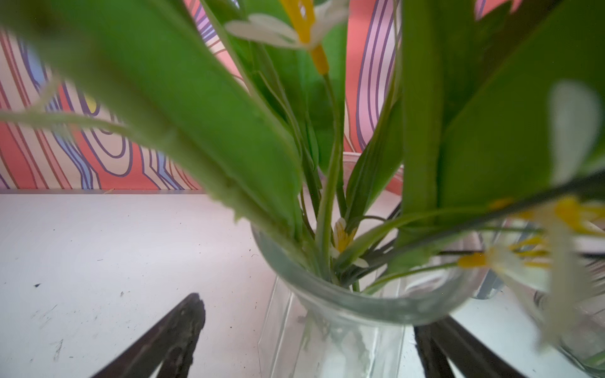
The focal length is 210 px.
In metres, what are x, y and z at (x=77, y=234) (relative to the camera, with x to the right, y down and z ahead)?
(-0.300, 0.061, 0.280)

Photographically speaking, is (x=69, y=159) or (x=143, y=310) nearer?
(x=143, y=310)

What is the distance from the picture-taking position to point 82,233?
28.0cm

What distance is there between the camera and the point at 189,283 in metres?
0.243

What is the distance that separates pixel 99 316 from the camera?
0.209 metres

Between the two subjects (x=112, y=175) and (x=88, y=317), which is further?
(x=112, y=175)

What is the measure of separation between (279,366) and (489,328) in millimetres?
234

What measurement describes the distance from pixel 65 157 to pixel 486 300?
64.1cm

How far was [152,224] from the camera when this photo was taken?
0.305m

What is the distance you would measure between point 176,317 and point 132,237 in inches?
10.83

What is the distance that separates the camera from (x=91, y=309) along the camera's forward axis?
21.3 cm

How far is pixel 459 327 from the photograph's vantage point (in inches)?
2.95

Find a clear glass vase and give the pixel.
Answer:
[360, 307]

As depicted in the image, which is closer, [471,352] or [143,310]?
[471,352]

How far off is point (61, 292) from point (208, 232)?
0.150 metres

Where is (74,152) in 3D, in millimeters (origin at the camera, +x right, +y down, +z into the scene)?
(-368, -50, 339)

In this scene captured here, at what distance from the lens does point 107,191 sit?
0.365 metres

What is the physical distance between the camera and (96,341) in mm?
193
